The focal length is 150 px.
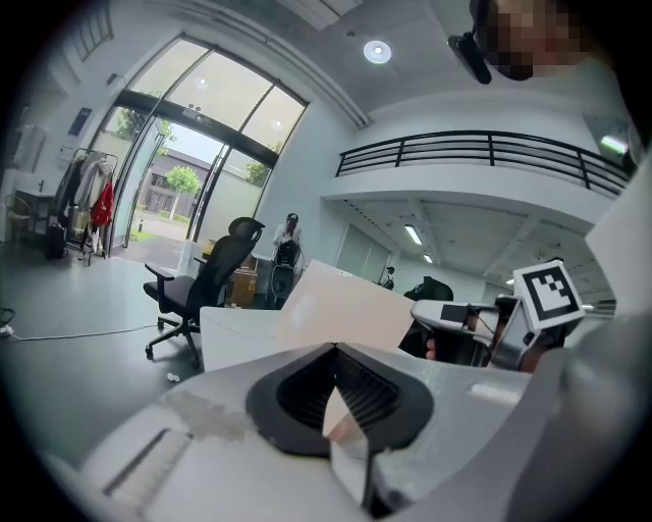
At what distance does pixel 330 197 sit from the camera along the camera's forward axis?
3.113 metres

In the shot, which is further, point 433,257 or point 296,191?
point 433,257

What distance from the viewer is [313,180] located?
3.033 m

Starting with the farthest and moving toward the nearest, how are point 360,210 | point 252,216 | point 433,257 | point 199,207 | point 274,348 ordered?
point 433,257, point 360,210, point 252,216, point 199,207, point 274,348

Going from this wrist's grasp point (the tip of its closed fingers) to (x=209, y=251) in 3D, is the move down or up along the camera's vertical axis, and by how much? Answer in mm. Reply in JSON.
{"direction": "up", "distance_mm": 309}

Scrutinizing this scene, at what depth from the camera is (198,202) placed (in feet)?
6.690

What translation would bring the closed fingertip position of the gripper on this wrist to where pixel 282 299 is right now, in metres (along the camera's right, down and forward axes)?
(-0.777, 0.476, 2.263)

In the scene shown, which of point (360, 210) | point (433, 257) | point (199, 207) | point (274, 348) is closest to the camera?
point (274, 348)

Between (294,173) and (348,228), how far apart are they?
197.3 centimetres

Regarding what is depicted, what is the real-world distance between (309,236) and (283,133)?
2.298m

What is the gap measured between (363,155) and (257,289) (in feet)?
11.107

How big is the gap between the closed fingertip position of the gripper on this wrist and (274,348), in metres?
0.374

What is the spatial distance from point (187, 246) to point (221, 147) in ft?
5.983

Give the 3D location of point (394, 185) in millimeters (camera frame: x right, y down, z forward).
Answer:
(954, -1214, 2041)

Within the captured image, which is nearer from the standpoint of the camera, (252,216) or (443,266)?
(252,216)

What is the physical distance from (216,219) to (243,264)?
1019 mm

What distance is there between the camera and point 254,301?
7.268 ft

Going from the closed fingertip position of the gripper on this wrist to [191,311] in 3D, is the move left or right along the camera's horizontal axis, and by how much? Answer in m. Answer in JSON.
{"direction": "left", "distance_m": 0.888}

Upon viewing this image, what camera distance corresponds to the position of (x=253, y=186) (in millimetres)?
2546

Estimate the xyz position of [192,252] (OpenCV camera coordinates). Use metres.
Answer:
(-2.284, -0.231, 2.023)

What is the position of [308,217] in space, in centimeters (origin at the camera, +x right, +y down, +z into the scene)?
(-48.4, -104.6, 319.5)

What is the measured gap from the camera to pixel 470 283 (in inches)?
158.45

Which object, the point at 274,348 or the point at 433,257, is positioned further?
the point at 433,257

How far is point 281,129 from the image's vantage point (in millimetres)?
2473

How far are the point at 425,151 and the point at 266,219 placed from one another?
9.740 ft

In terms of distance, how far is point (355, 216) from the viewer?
409.5 centimetres

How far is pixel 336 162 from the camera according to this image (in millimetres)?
3236
